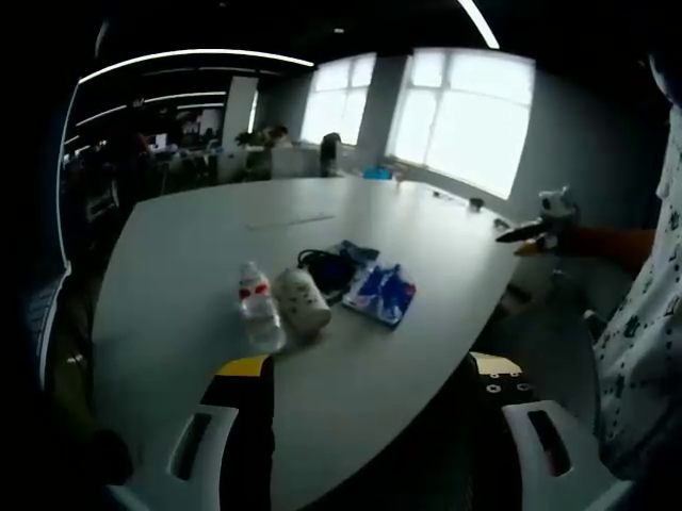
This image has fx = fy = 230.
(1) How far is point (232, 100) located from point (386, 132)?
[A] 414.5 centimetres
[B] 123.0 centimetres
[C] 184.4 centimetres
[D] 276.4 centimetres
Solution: A
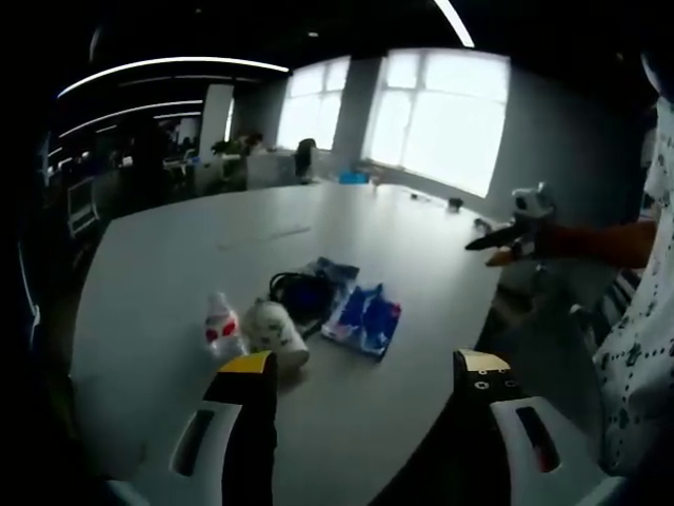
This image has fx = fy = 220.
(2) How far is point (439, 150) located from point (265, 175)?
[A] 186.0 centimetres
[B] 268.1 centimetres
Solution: A
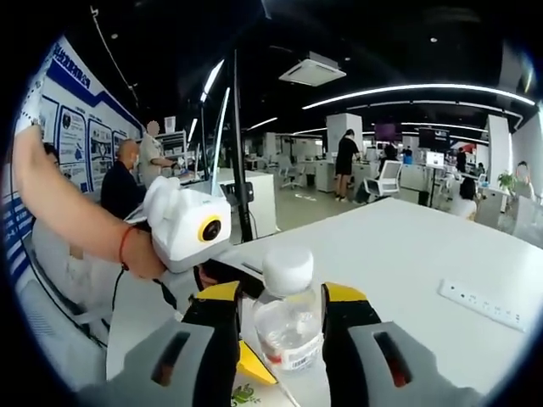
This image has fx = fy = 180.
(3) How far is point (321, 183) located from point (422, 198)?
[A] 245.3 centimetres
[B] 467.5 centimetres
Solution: A
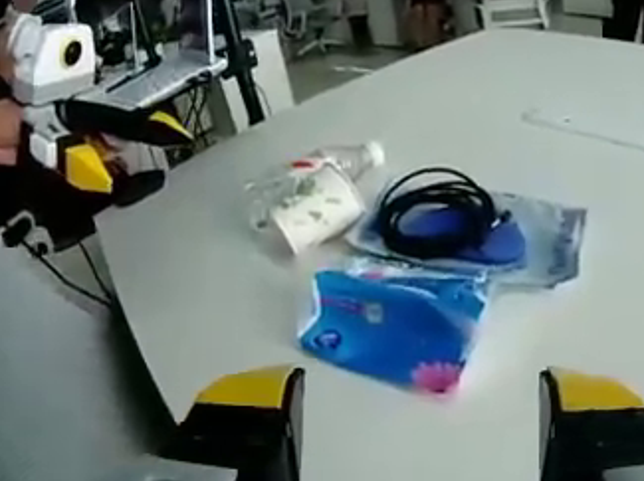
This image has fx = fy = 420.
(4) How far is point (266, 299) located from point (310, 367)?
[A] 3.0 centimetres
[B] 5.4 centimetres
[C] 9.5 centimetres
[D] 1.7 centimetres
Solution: C
